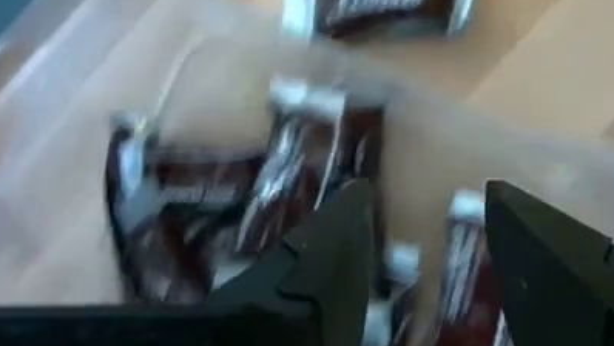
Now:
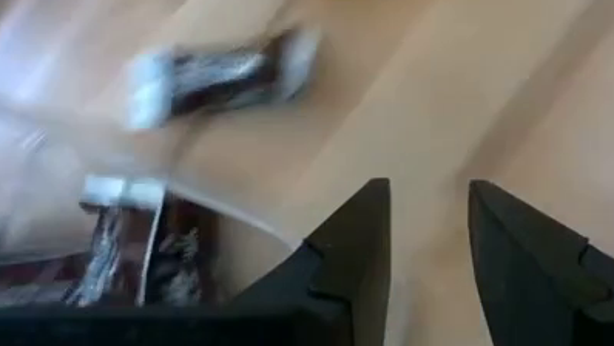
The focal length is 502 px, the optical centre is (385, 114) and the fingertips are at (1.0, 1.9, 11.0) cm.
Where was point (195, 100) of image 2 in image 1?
[356, 23]
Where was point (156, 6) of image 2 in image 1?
out of view
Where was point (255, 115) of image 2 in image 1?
[412, 44]
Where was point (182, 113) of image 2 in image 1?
[338, 35]
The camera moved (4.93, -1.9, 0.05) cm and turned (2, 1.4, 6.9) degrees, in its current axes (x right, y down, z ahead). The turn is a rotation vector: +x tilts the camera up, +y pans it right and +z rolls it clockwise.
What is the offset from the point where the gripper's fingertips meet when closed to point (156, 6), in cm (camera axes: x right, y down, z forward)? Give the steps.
Same point in image 1: out of view, so can't triangulate
Estimated depth ≈ 20.5 cm
Right of the camera = (x - centre x) * depth / focal length = (156 - 385) * 20.5 / 502 = -9.4 cm
Down from the camera = (y - centre y) * depth / focal length = (6 - 114) * 20.5 / 502 = -4.4 cm
Offset = (right, down, depth) - fingertips = (-9.4, -4.4, 20.5) - (1.0, 1.9, 11.0) = (-10.4, -6.3, 9.5) cm
Between the fingers? no
